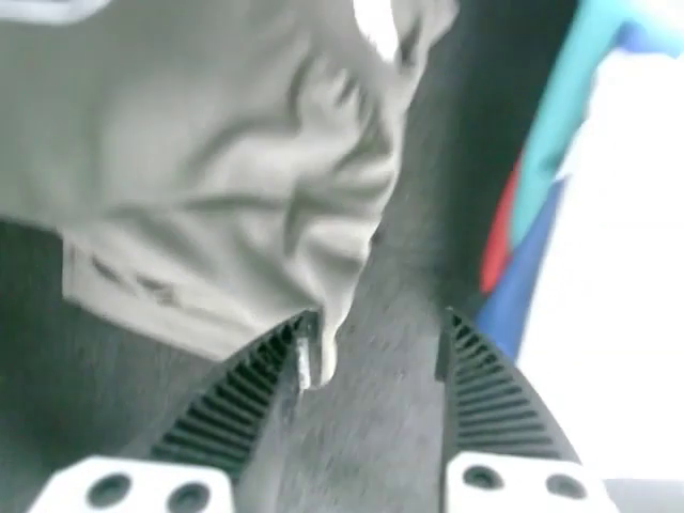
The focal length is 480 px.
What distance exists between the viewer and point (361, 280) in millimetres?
232

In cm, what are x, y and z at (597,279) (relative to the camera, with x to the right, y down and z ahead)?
(9.0, 1.0, 16.7)

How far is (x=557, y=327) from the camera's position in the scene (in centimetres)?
17.2

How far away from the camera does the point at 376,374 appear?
0.243m

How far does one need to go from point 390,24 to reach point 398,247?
97mm

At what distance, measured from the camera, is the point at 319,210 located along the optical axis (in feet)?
0.727

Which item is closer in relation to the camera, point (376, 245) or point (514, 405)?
point (514, 405)

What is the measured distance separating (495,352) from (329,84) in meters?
0.140

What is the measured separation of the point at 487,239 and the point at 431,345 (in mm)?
59

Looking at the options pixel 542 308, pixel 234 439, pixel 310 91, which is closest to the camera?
pixel 234 439

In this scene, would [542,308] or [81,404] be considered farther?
[81,404]

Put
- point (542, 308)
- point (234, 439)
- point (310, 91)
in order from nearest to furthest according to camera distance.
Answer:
point (234, 439), point (542, 308), point (310, 91)

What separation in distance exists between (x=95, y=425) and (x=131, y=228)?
0.340ft

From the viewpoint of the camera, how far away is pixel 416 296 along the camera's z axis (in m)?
0.235

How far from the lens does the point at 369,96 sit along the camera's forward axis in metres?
0.210

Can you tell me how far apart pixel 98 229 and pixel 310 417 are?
0.135m

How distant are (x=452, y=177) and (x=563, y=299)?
0.255ft

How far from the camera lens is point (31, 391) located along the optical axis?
237mm

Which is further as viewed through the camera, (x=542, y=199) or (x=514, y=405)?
(x=542, y=199)

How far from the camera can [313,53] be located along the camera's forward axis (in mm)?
204

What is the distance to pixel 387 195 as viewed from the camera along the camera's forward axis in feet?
0.733

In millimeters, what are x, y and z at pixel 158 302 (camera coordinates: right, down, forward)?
(-84, 25, 229)

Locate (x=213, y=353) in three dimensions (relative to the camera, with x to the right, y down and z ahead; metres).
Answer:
(-0.060, 0.050, 0.237)
